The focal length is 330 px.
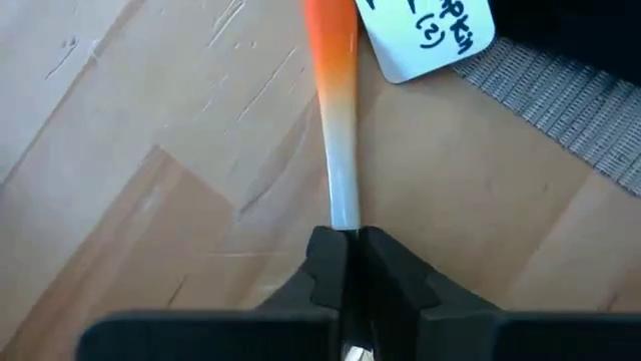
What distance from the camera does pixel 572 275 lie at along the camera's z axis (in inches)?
3.70

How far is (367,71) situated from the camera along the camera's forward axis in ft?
0.36

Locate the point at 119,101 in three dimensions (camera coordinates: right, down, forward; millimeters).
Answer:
(-79, -32, 125)

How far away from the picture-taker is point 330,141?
104mm

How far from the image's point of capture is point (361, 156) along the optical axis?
4.22 inches

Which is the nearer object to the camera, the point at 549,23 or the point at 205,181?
the point at 549,23

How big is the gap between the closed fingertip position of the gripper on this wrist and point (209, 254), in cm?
5.1

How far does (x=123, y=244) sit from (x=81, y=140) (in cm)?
4.5

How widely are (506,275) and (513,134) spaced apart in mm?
43

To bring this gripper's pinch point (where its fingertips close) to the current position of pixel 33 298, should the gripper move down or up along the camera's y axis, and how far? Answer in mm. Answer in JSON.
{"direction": "down", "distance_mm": 26}

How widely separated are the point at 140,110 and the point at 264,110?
50 millimetres

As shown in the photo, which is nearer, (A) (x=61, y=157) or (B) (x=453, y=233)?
(B) (x=453, y=233)

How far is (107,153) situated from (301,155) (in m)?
0.08

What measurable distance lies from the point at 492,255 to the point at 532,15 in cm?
7.2

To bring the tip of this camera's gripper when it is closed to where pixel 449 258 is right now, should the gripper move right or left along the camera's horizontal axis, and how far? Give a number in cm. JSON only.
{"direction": "right", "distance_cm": 2.9}

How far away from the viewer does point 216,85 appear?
4.64 inches

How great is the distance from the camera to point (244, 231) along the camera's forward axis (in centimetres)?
11.2

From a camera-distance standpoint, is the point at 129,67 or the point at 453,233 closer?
the point at 453,233

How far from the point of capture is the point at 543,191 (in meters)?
0.10

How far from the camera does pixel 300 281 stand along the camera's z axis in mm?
67

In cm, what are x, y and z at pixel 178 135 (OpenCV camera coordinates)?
(-5.3, -1.8, 11.9)

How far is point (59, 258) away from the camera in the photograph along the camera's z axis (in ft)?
0.41

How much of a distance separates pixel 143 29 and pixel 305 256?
107mm

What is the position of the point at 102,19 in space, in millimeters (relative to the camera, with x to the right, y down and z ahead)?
(-89, -66, 129)

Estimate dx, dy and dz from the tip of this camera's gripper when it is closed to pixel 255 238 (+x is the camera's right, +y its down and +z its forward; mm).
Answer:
(-33, 0, 2)
